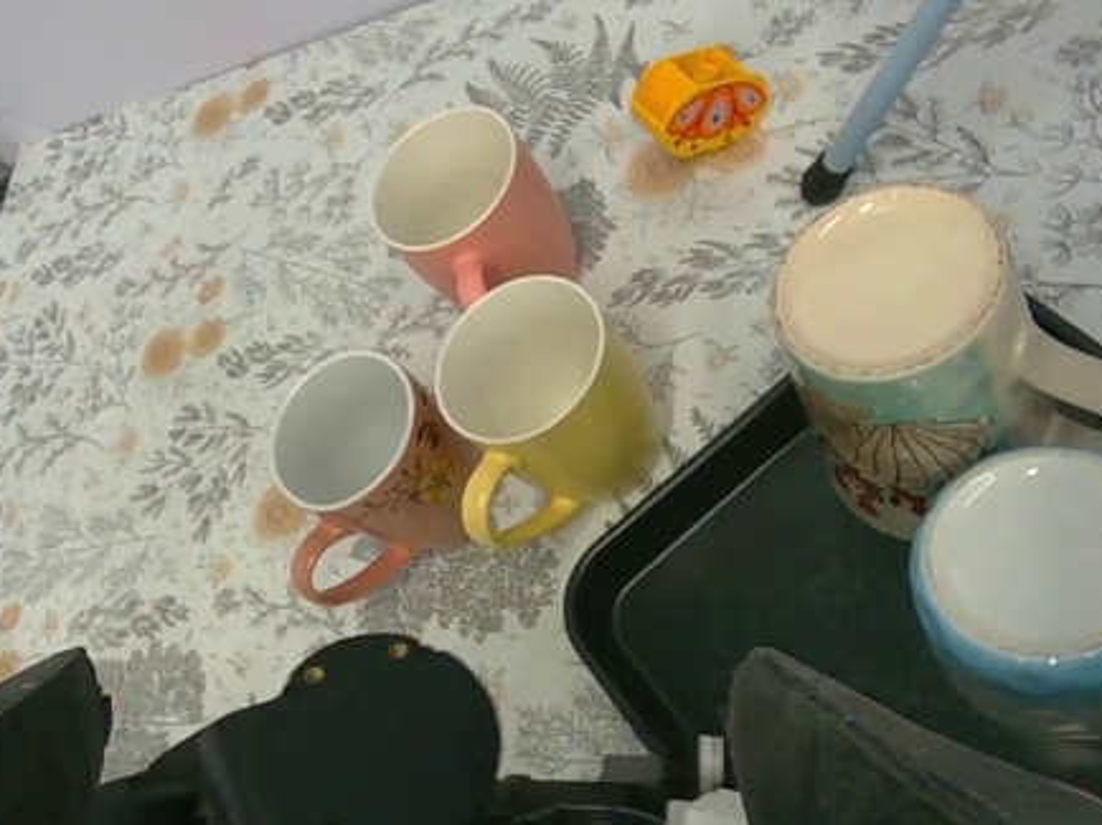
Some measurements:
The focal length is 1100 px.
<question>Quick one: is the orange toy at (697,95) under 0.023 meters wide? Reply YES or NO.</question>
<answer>NO</answer>
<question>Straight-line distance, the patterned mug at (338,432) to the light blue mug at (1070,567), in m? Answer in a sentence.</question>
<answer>The real-world distance between the patterned mug at (338,432) and the light blue mug at (1070,567) is approximately 0.322 meters.</answer>
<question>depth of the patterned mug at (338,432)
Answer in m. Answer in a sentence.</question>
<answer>The distance between the lens and the patterned mug at (338,432) is 0.545 meters.</answer>
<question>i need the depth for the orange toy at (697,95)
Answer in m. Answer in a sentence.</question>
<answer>Looking through the camera, the orange toy at (697,95) is about 0.539 meters away.</answer>
